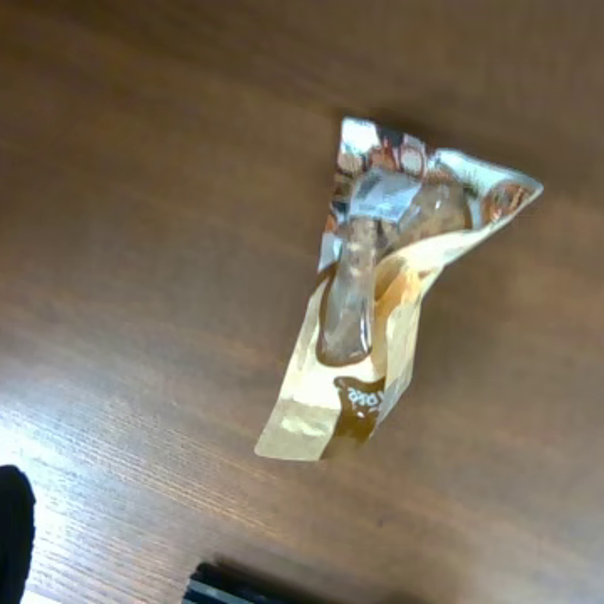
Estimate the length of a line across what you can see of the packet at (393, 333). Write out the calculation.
True size ≈ 17.8 cm
Endpoints: (366, 438), (443, 150)
Size in pixels = √((443 - 366)² + (438 - 150)²) = 298 px
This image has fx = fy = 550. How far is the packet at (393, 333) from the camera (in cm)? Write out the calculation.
Depth = focal length · true size / size in pixels = 550 · 17.8 / 298 = 32.9 cm
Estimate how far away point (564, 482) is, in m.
0.363
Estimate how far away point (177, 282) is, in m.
0.379
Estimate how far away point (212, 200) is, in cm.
38.0
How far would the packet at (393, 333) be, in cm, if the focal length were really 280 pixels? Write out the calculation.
Depth = focal length · true size / size in pixels = 280 · 17.8 / 298 = 16.7 cm
